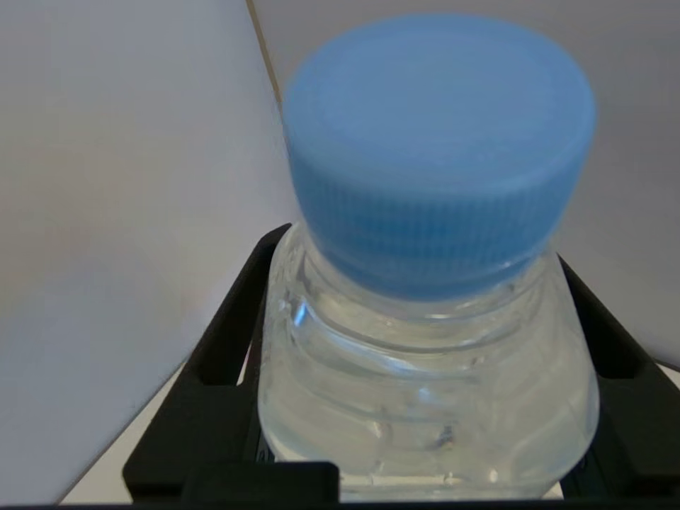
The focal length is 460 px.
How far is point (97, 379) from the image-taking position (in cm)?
27.0

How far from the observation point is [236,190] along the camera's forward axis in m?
0.306

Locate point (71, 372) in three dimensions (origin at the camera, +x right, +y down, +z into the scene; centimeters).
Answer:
(-14.5, 6.4, 25.5)

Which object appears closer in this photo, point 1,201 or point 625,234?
point 1,201

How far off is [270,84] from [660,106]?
8.53 inches

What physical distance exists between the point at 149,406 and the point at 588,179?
0.979 feet

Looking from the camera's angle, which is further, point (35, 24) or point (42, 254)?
point (42, 254)

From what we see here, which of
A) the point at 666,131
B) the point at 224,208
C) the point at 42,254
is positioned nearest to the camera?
the point at 666,131

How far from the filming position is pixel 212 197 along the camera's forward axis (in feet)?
0.956

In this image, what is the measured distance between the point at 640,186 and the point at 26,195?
27.6cm

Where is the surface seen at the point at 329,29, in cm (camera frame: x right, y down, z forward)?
(-0.5, -12.2, 24.9)

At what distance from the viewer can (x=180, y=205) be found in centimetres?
27.3

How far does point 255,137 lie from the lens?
30.3 cm

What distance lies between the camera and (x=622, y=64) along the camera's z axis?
17.4cm

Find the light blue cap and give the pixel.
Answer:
(436,142)

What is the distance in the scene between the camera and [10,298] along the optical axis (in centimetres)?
21.7

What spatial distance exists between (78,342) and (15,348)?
0.100 ft

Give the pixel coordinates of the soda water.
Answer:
[428,284]

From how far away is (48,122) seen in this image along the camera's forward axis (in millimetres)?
203
